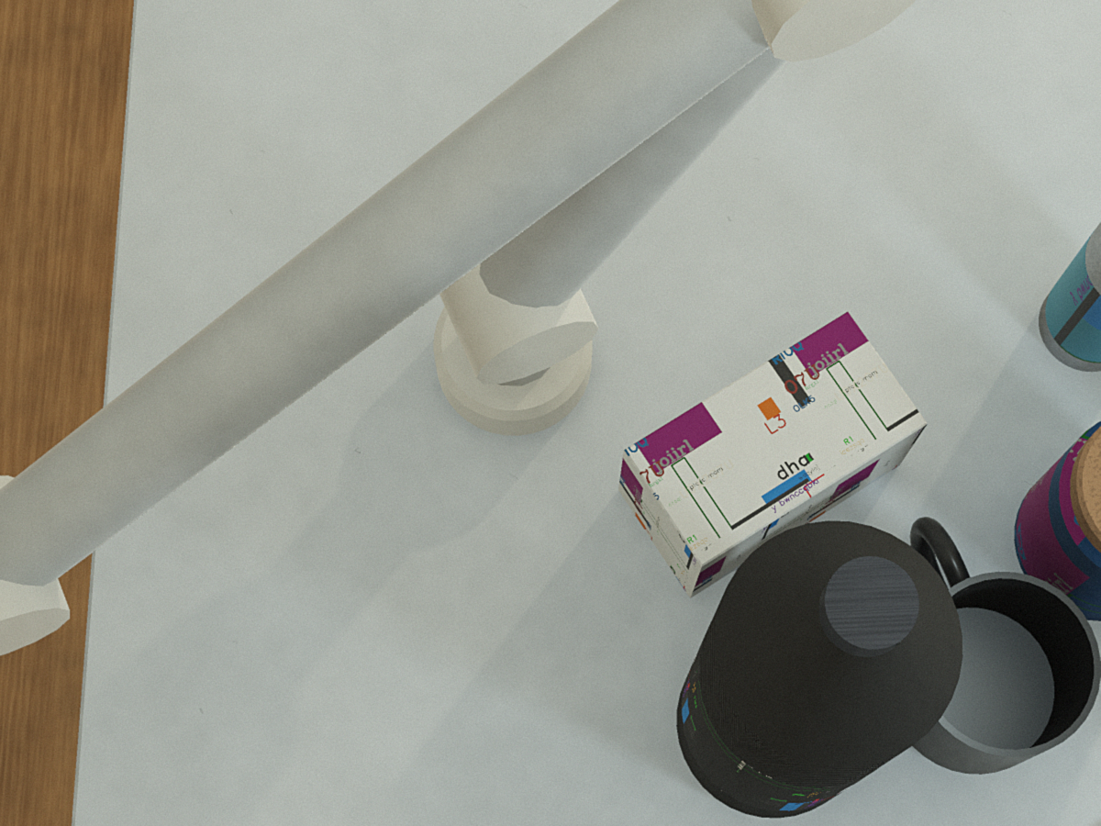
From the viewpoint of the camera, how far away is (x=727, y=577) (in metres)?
0.974

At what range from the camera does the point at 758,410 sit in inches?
36.02

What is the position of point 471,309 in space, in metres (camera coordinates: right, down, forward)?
(-0.034, -0.044, 0.875)

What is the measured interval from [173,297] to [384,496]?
0.476 ft

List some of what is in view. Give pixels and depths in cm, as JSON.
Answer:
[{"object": "box", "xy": [769, 452], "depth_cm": 91.0}, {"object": "bottle", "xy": [817, 668], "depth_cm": 68.6}]

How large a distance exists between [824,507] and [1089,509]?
0.139 m

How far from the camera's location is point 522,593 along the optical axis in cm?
97.2

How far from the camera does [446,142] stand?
0.739 metres

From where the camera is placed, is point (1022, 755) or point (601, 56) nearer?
point (601, 56)

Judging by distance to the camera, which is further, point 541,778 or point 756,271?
point 756,271

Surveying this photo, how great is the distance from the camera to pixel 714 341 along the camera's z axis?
1005 mm

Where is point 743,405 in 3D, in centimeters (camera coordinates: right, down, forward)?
(8.6, -0.3, 91.6)

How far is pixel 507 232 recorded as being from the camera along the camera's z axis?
741 mm

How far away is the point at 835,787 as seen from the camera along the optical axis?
806 millimetres

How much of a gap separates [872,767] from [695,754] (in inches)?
6.59

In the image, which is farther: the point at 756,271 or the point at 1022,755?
the point at 756,271

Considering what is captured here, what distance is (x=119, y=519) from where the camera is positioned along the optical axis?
0.832m

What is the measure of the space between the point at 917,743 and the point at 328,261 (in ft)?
1.218
